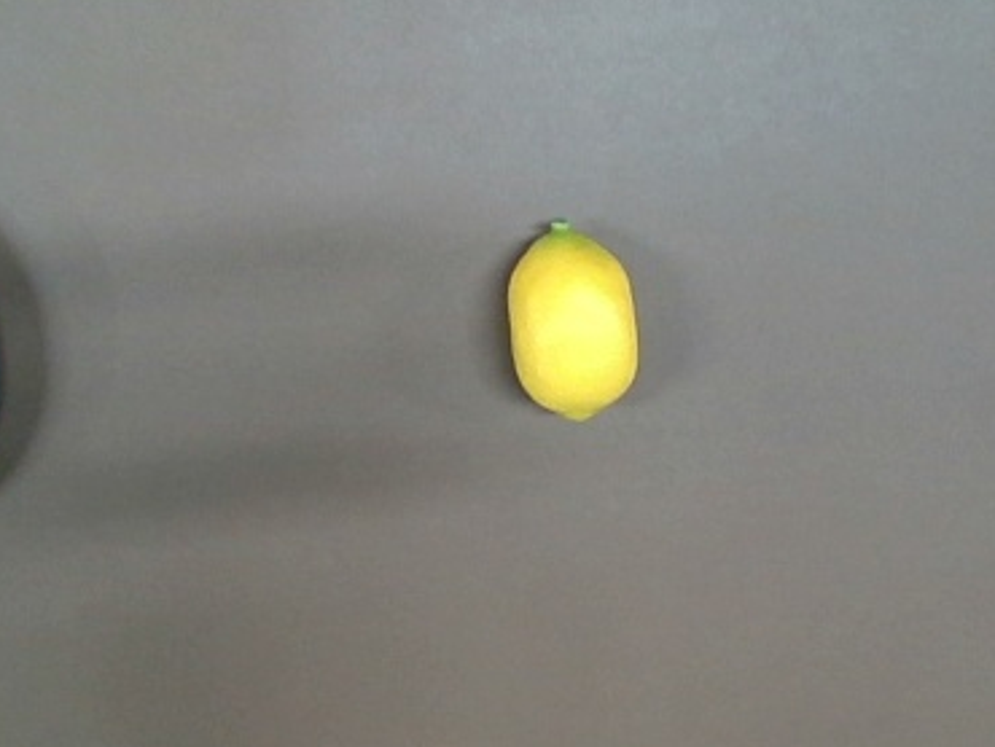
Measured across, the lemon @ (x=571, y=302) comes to 5.7 centimetres.
